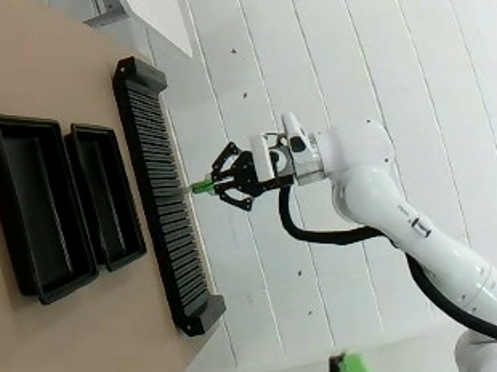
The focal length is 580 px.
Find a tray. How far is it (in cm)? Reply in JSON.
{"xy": [58, 257], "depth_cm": 63.6}
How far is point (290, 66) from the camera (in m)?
2.11
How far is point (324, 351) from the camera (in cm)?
205.8
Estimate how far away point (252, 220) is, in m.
2.14
